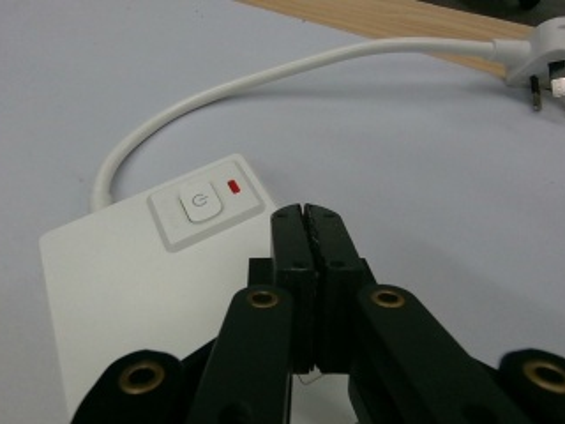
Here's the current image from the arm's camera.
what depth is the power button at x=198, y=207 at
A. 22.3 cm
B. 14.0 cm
B

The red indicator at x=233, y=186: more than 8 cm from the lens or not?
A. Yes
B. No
A

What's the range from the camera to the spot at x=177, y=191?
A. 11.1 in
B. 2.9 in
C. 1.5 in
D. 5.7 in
D

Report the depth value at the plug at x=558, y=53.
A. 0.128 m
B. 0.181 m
B

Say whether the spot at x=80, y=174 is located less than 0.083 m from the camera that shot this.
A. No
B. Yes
A

